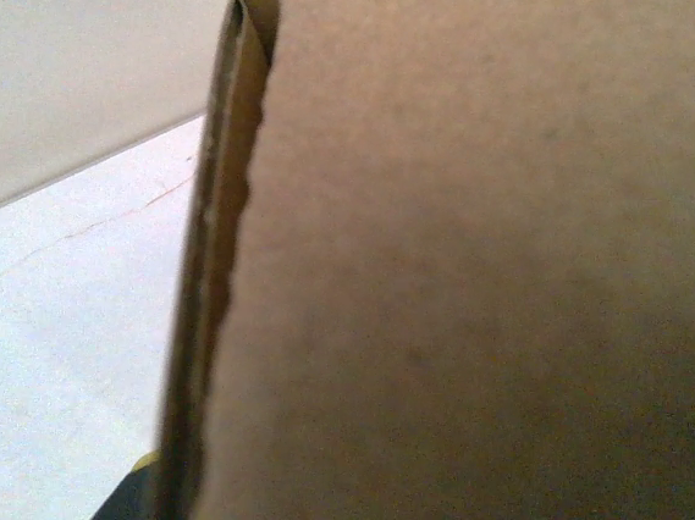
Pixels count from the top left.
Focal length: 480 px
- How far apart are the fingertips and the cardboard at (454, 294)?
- 0.07 m.
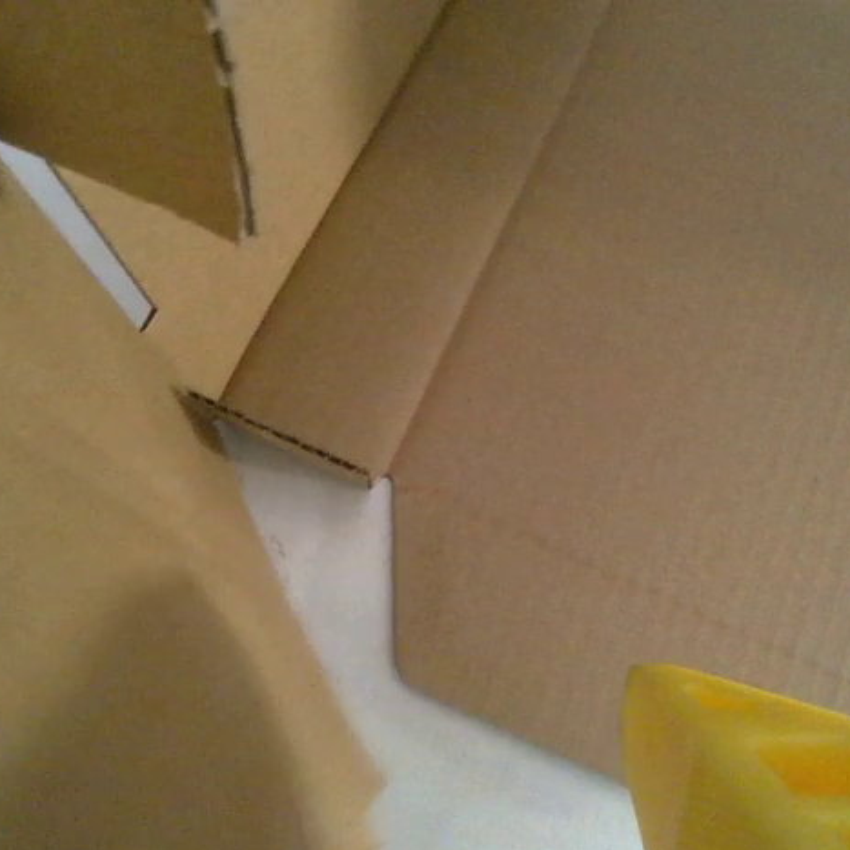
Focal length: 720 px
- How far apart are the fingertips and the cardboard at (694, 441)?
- 0.15 m.
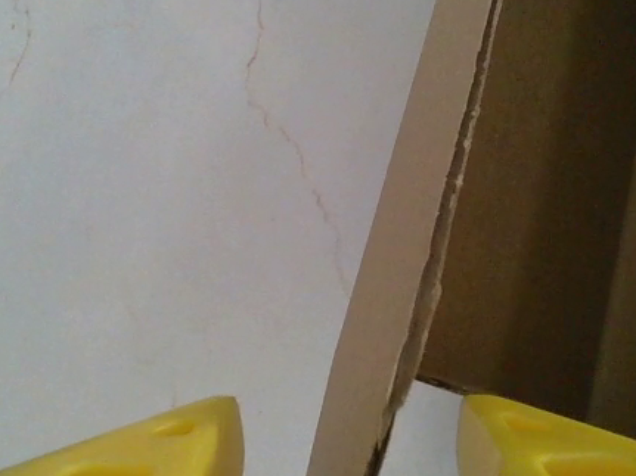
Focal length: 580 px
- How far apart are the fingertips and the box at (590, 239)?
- 0.15 m.
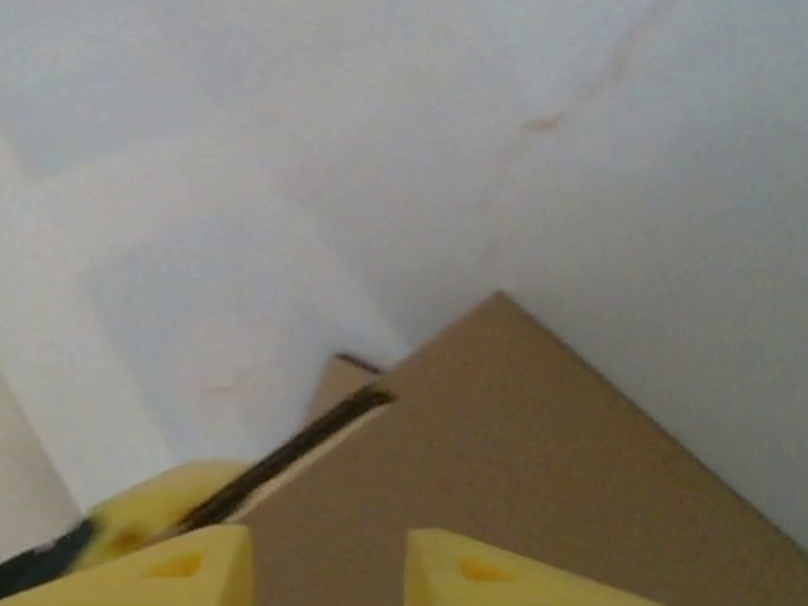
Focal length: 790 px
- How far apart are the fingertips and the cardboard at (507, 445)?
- 0.09 m.
